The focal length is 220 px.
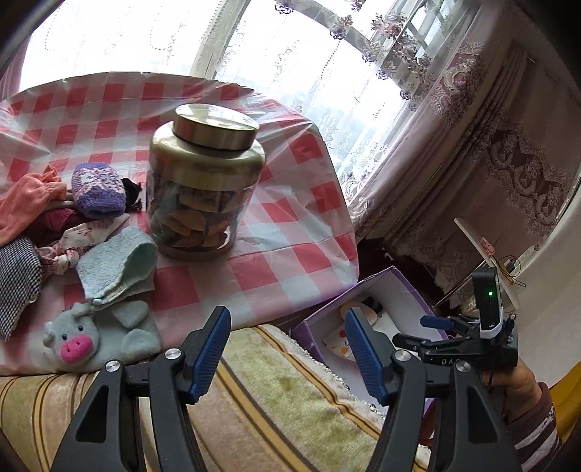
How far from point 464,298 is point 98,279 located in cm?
213.5

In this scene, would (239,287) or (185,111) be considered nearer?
(185,111)

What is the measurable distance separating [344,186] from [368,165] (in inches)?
7.94

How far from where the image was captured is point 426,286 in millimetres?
1642

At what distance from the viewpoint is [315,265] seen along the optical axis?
1.180ft

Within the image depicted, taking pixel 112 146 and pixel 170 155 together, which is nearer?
pixel 170 155

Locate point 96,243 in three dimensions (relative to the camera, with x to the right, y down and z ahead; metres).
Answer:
(-0.226, -0.008, 0.194)

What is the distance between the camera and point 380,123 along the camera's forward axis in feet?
3.200

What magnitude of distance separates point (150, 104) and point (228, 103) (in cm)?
21.8

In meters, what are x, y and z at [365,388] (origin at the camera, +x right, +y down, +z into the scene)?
(0.149, 0.262, 0.347)

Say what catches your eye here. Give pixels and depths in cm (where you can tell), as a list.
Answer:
- orange cloth [25,203]
- grey pig toy [96,336]
- purple knit sock [97,190]
- light blue sock [116,264]: 18.2 cm
- checked tablecloth [291,232]: 39.0 cm
- striped sofa cushion [276,407]: 12.9 cm

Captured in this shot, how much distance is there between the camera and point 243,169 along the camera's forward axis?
0.207 meters

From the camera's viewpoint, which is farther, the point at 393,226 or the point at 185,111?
the point at 393,226

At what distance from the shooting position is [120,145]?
1.157 feet

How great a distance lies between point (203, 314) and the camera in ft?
0.747

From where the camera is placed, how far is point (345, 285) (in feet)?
1.189

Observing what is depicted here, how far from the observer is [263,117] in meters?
0.461

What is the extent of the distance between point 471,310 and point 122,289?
215.0 centimetres
